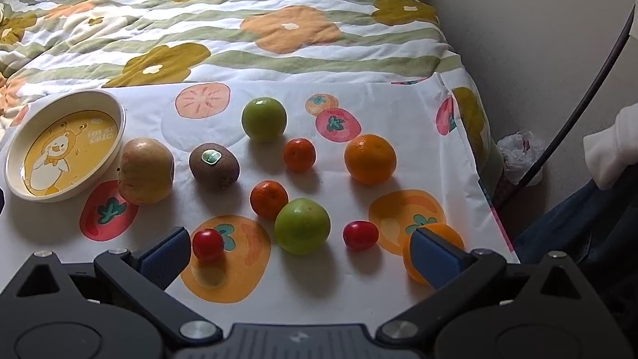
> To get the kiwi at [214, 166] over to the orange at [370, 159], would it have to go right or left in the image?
right
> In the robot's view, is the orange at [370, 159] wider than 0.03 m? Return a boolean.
true
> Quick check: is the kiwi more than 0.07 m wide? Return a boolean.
false
